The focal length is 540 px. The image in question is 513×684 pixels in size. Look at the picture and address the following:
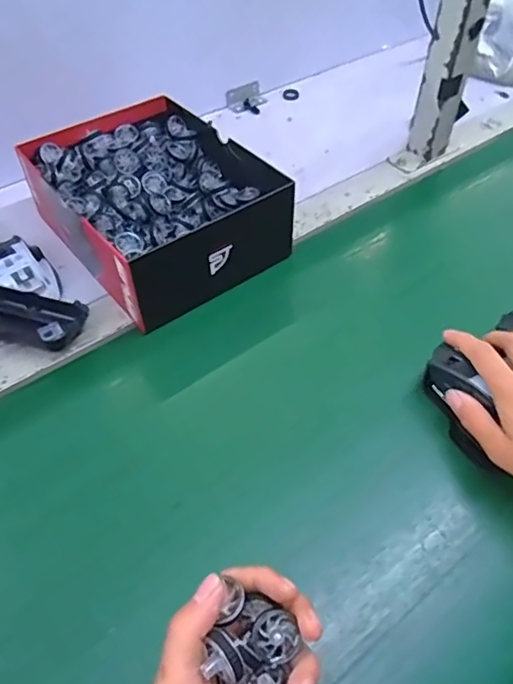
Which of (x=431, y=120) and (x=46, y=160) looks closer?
(x=46, y=160)

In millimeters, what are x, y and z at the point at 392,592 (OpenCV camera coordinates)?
(91, 167, 362)

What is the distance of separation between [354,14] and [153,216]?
49.7 centimetres

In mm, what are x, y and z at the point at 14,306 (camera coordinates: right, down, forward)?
(-232, -34, 519)

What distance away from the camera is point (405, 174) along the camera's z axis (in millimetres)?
686

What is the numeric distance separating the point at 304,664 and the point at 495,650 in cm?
15.1

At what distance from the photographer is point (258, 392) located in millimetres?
645

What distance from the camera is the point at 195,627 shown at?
273 millimetres

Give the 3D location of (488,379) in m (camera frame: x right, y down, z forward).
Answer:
(0.177, 0.029, 0.411)

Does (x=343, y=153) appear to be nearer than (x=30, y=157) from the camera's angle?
No

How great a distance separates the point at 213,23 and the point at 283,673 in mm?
866

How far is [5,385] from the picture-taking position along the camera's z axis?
0.476m

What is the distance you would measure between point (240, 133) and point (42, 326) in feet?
1.319

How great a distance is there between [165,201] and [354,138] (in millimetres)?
296

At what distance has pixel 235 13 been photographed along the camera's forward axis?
0.822m

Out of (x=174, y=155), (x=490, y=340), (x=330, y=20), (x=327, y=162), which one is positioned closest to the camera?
(x=490, y=340)

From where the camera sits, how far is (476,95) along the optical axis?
83.2cm

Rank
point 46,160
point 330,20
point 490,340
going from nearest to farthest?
point 490,340
point 46,160
point 330,20

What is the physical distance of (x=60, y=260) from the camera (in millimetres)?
582

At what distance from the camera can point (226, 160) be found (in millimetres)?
594

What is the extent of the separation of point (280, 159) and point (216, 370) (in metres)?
0.293

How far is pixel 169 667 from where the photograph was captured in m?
0.262

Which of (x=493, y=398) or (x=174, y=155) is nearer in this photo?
(x=493, y=398)
